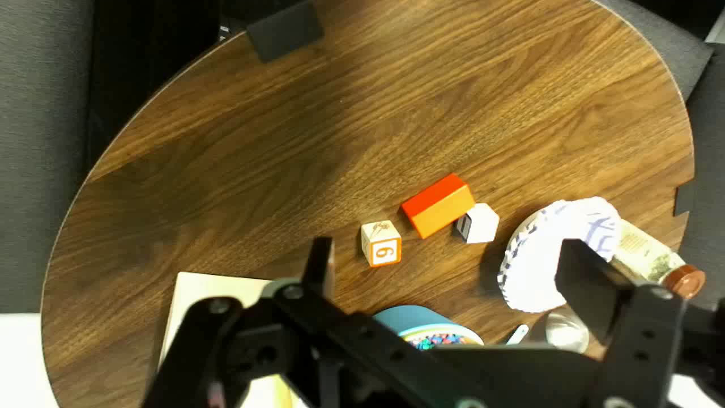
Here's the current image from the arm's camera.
Where along the depth axis is the spot at pixel (430, 386), counting from the camera?
Answer:
Approx. 73mm.
distance from camera to the spot at pixel (344, 186)?
Answer:
Approx. 378mm.
From where the camera is, is the spot at pixel (408, 152) the more distant one compared to the spot at pixel (66, 145)? Return a boolean.
Answer:
False
I want to know how far the spot at pixel (344, 186) is from the spot at pixel (442, 183).
Answer:
Approx. 95mm.
Distance of the spot at pixel (442, 183) from the lens?
Answer:
Approx. 400mm.
What is the Euclidean distance between the spot at pixel (473, 170) and the spot at pixel (408, 152)?
Answer:
Approx. 75mm.
